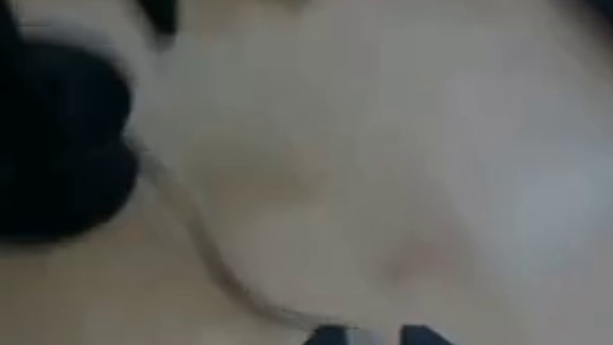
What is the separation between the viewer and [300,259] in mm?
259

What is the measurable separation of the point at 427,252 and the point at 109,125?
12.4 centimetres

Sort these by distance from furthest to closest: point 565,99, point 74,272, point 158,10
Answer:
point 565,99 → point 158,10 → point 74,272

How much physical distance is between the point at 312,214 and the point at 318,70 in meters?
0.100

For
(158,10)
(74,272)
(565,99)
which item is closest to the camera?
(74,272)

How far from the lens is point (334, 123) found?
1.060ft

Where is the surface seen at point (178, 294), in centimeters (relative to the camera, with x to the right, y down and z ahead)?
(-4.3, 4.1, 24.0)

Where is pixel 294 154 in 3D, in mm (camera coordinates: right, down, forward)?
(-5, -7, 303)

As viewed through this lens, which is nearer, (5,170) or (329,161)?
(5,170)

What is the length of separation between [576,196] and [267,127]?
0.444 feet

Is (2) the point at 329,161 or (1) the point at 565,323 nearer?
(1) the point at 565,323

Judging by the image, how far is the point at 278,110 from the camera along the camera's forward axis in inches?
12.79

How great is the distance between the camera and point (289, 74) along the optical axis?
1.139 ft

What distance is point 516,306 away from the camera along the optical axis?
255 mm

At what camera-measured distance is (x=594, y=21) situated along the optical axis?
0.430 metres

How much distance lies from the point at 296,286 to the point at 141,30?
0.171 metres

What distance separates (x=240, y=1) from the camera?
0.391 meters

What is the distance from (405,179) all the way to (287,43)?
107 millimetres

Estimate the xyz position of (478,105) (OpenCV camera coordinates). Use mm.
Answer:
(82, -31, 350)

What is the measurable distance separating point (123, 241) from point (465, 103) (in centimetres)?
17.9

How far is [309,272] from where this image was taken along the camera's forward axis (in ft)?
0.835

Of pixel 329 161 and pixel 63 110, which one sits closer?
pixel 63 110

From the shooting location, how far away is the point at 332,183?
29.3 centimetres
